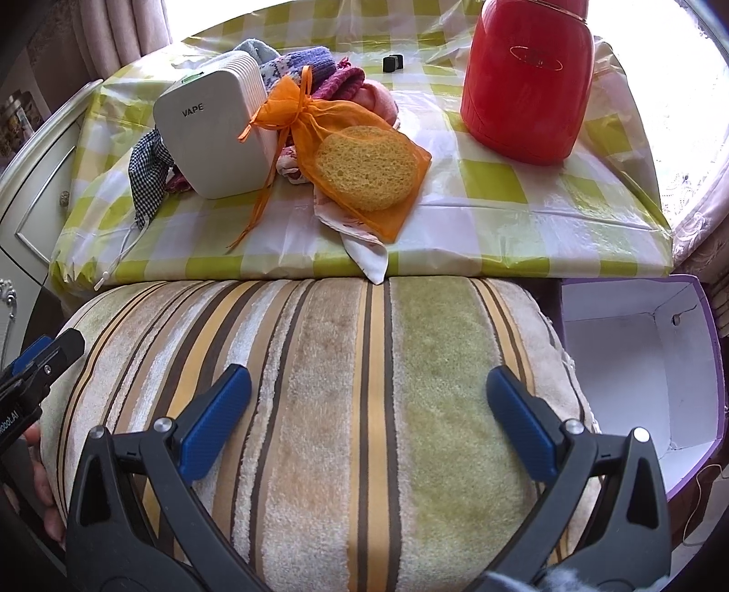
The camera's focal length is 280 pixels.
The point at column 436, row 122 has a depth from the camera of 274 mm.
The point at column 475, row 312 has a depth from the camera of 140 mm.
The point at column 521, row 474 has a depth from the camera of 74 mm.
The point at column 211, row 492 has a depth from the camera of 69 mm.
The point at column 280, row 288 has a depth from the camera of 173 mm.
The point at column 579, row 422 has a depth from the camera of 64 mm.
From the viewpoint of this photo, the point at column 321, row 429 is 94 mm away.
